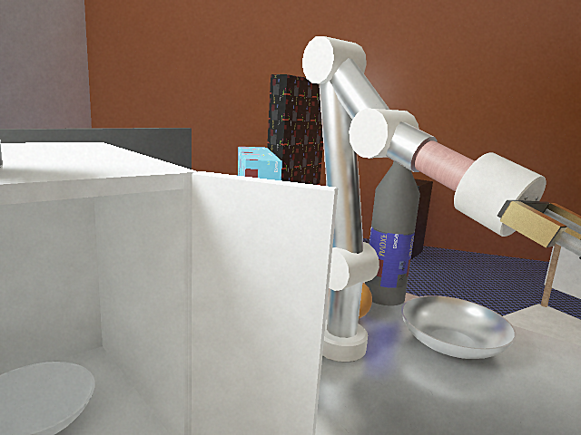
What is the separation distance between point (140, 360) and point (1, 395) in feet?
0.528

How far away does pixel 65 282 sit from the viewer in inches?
23.19

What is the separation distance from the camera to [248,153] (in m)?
0.711

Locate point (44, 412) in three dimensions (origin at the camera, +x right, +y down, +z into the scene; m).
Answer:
(-0.290, 0.231, 0.501)

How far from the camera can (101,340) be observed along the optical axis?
0.644 meters

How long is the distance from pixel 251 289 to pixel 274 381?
0.315 feet

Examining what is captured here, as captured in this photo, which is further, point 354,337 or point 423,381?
point 354,337

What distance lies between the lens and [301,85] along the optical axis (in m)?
2.529

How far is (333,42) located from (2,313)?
57.3cm

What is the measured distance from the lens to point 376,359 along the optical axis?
0.685 meters

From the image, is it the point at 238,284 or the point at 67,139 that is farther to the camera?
the point at 67,139

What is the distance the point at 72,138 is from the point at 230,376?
0.794m

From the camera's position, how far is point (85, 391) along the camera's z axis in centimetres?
51.3

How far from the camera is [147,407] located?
526 mm

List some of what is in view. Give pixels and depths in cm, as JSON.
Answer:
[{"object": "bottle", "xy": [393, 234], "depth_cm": 83.8}, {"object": "bowl", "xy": [457, 326], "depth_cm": 79.4}]

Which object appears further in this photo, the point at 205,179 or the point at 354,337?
the point at 354,337

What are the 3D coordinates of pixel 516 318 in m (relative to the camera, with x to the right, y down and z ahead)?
(0.985, 0.440, 1.848)

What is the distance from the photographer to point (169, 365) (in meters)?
0.463
